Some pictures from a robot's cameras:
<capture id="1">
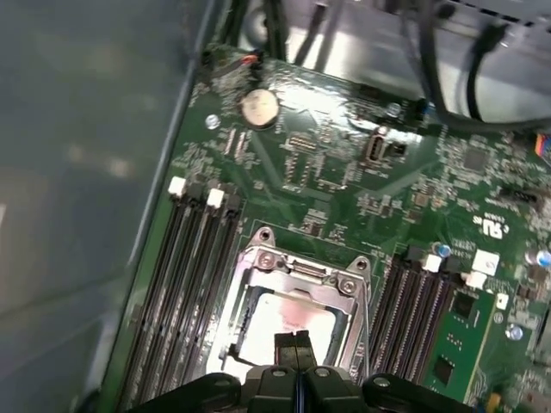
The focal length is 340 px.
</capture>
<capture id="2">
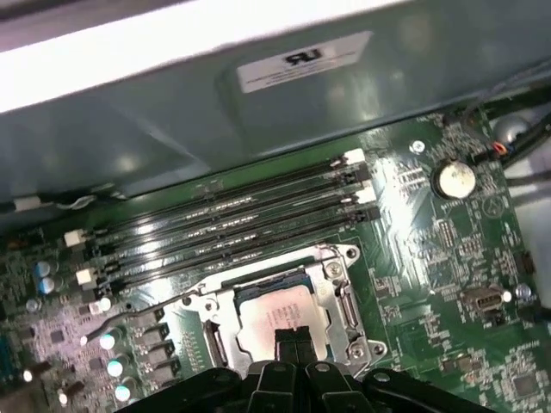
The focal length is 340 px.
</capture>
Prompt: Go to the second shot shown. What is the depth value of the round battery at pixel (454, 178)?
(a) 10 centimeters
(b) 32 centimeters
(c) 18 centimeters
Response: c

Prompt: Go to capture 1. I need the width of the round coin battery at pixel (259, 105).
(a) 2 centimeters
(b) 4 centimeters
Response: a

